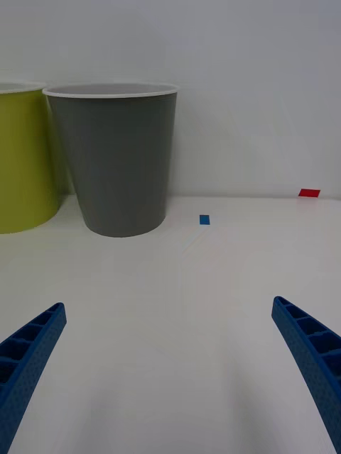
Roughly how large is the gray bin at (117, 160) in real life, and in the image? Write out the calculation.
True size ≈ 28.5 cm
Edges: (110, 84), (110, 236)
Size in the image = 236 − 84 = 152 px
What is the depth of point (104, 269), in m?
0.414
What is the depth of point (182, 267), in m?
0.419
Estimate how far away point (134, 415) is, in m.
0.245
